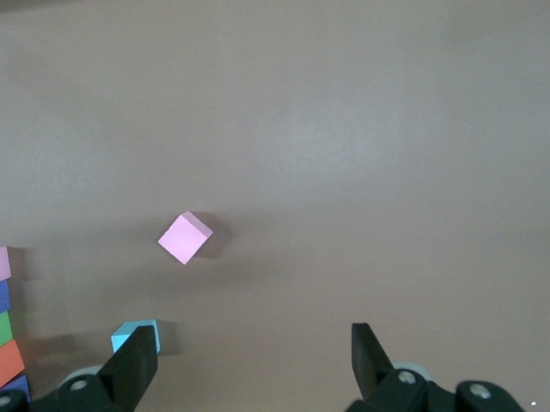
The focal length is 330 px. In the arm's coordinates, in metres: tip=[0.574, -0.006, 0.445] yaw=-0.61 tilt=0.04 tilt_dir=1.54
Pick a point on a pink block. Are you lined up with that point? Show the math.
Pink block: pixel (187, 233)
Going straight down, the gripper lands at: (274, 220)
Error right in the picture ≈ -0.142 m
Error up in the picture ≈ -0.014 m
Picture right, in the arm's axes = (cos(yaw), sin(yaw)) = (cos(-0.61), sin(-0.61)) = (0.820, -0.573)
Picture up, in the arm's axes = (-sin(yaw), cos(yaw)) = (0.573, 0.820)
Move = error right × picture right + error up × picture up = -0.142 × (0.820, -0.573) + (-0.014) × (0.573, 0.820) = (-0.124, 0.070) m
Target = tip + move = (0.574, -0.006) + (-0.124, 0.070) = (0.450, 0.064) m
Distance to move = √((-0.124)² + 0.070²) = 0.142 m
Lined up (within 0.02 m)? 0.142 ≥ 0.02, so no
